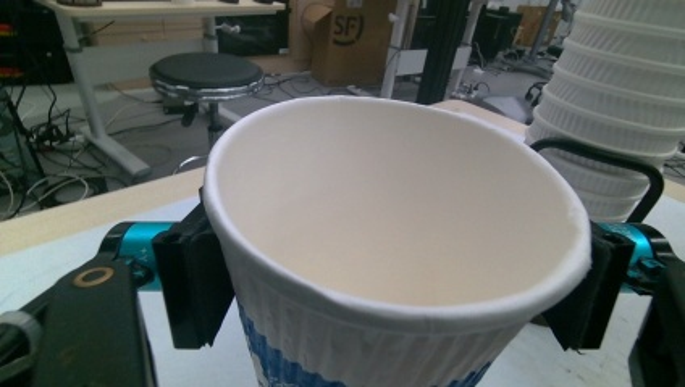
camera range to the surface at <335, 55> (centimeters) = 251
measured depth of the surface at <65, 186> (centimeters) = 133
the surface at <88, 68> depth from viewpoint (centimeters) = 138
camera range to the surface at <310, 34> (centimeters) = 267
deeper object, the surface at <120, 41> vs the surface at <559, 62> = surface at <120, 41>
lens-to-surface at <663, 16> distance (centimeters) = 16
